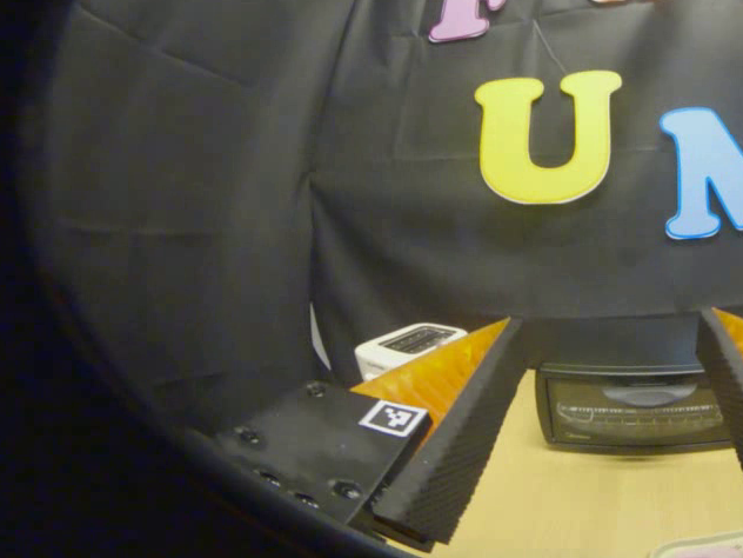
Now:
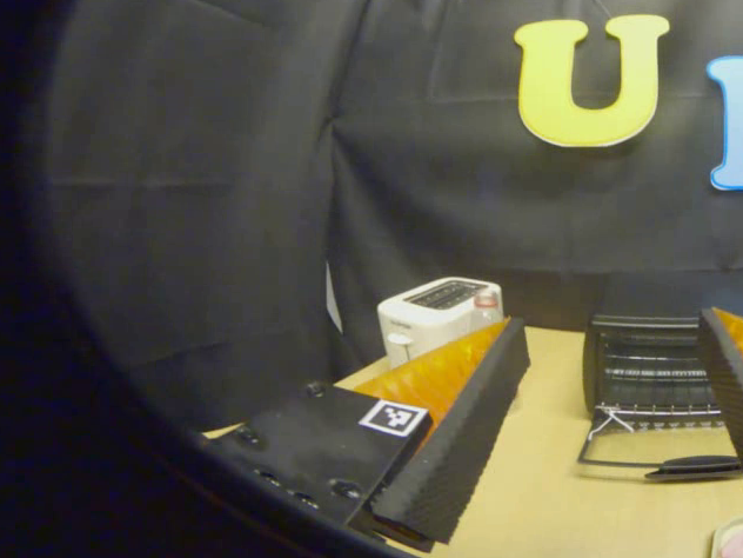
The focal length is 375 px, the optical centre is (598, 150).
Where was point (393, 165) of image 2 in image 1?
[367, 218]
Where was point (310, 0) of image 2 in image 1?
[283, 56]
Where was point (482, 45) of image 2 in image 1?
[445, 102]
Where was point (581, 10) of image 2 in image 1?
[537, 66]
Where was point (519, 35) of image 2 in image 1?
[479, 94]
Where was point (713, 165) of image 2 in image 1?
[667, 216]
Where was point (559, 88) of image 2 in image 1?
[517, 148]
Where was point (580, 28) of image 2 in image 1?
[536, 86]
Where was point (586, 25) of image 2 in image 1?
[541, 83]
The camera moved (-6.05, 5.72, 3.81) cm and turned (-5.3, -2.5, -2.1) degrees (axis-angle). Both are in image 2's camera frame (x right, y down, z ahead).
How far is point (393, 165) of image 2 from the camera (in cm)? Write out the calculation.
Match in image 1: (367, 218)
Lens distortion: too large to triangulate
Estimated depth ≈ 81.3 cm
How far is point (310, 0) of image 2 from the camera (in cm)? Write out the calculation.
Match in image 1: (283, 56)
Lens distortion: too large to triangulate
Estimated depth ≈ 69.1 cm
